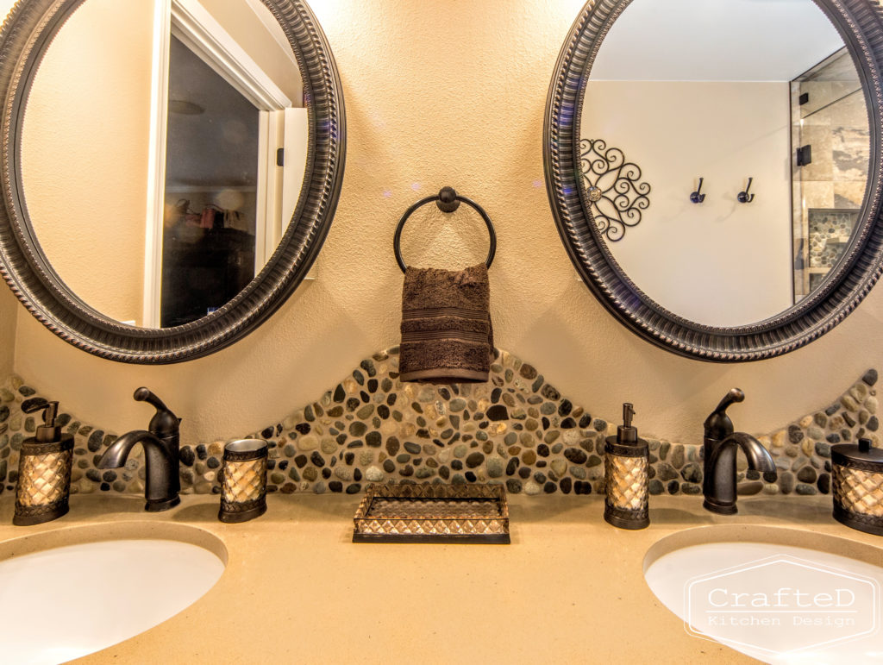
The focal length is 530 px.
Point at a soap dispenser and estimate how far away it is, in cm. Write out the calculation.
Location: (627, 476)
Opposite edges: (626, 402), (627, 528)
Span in the image = √((627 − 626)² + (528 − 402)²) = 126 px
Real span ≈ 19.0 cm
Depth = focal length × real span ÷ span in the image = 530 × 19.0 ÷ 126 = 79.9 cm
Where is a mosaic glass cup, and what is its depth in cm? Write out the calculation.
Location: (243, 480)
Opposite edges: (238, 521), (248, 439)
Span in the image = √((248 − 238)² + (521 − 439)²) = 83 px
Real span ≈ 12.6 cm
Depth = focal length × real span ÷ span in the image = 530 × 12.6 ÷ 83 = 80.5 cm
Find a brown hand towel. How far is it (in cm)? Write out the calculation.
Location: (446, 325)
Opposite edges: (443, 381), (447, 270)
Span in the image = √((447 − 443)² + (381 − 270)²) = 111 px
Real span ≈ 16.7 cm
Depth = focal length × real span ÷ span in the image = 530 × 16.7 ÷ 111 = 79.7 cm
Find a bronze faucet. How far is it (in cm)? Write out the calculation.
Location: (153, 454)
Opposite edges: (143, 388), (159, 510)
Span in the image = √((159 − 143)² + (510 − 388)²) = 123 px
Real span ≈ 19.4 cm
Depth = focal length × real span ÷ span in the image = 530 × 19.4 ÷ 123 = 83.6 cm
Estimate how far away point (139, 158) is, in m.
0.830
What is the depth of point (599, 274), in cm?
83.1
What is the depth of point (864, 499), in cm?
79.0
